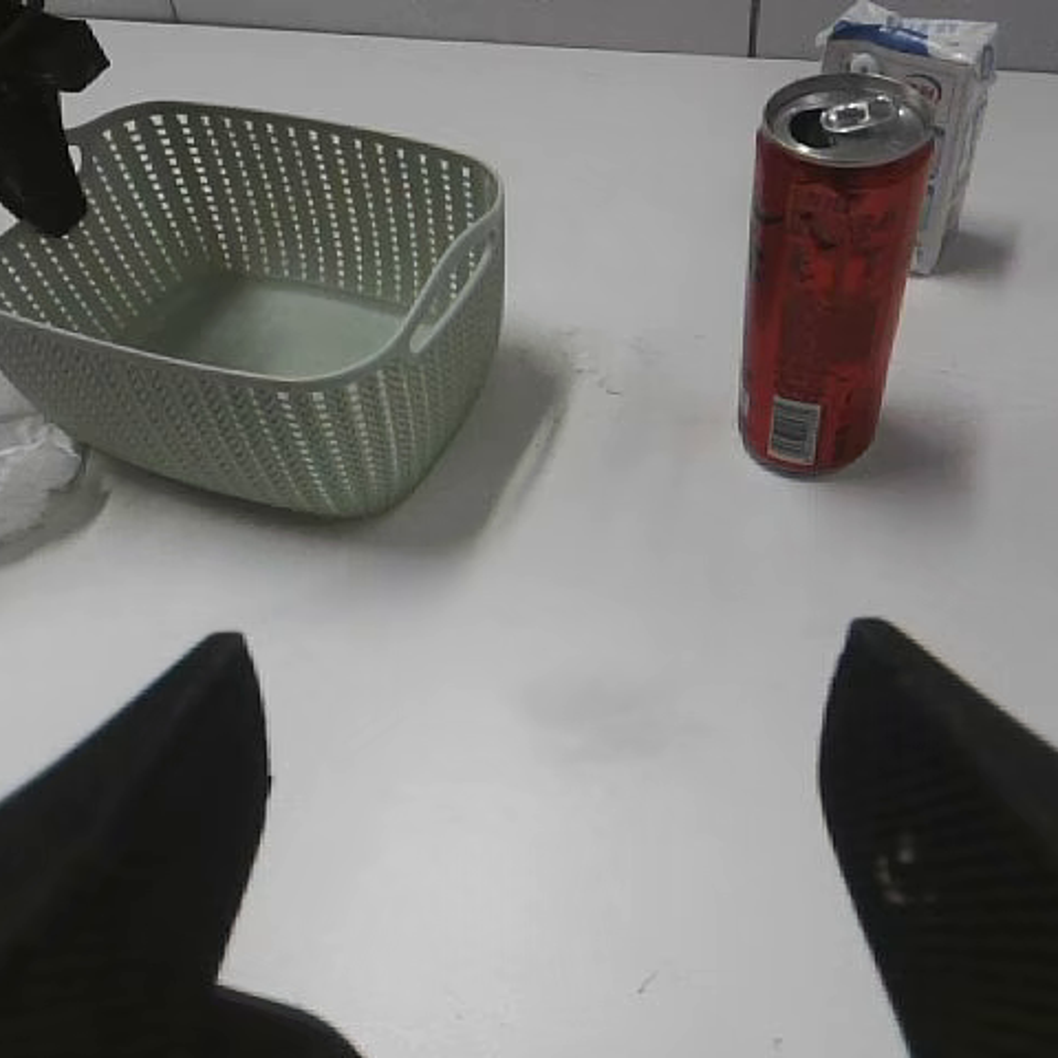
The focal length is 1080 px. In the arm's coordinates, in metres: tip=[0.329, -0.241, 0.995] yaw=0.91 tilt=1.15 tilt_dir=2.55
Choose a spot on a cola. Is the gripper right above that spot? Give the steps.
Cola: pixel (832, 278)
Going straight down, the gripper lands: below the image
Gap right in the image ≈ 0.079 m
Gap up in the image ≈ 0.222 m
Image right, in the arm's axes = (cos(yaw), sin(yaw)) = (cos(0.91), sin(0.91)) = (0.614, 0.790)
Image up, in the arm's axes = (-sin(yaw), cos(yaw)) = (-0.790, 0.614)
Move = gap right · image right + gap up · image up = 0.079 · (0.614, 0.790) + 0.222 · (-0.790, 0.614) = (-0.127, 0.199) m
Target = tip + move = (0.329, -0.241) + (-0.127, 0.199) = (0.202, -0.042) m
Length of the move = √((-0.127)² + 0.199²) = 0.236 m
Lined up (within 0.02 m)? 0.236 ≥ 0.02, so no
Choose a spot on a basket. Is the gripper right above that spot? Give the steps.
Basket: pixel (256, 309)
Going straight down, the gripper lands: below the image
Gap right in the image ≈ -0.166 m
Gap up in the image ≈ 0.349 m
Image right, in the arm's axes = (cos(yaw), sin(yaw)) = (cos(0.91), sin(0.91)) = (0.614, 0.790)
Image up, in the arm's axes = (-sin(yaw), cos(yaw)) = (-0.790, 0.614)
Move = gap right · image right + gap up · image up = -0.166 · (0.614, 0.790) + 0.349 · (-0.790, 0.614) = (-0.378, 0.083) m
Target = tip + move = (0.329, -0.241) + (-0.378, 0.083) = (-0.049, -0.158) m
Length of the move = √((-0.378)² + 0.083²) = 0.387 m
Lined up (within 0.02 m)? 0.387 ≥ 0.02, so no
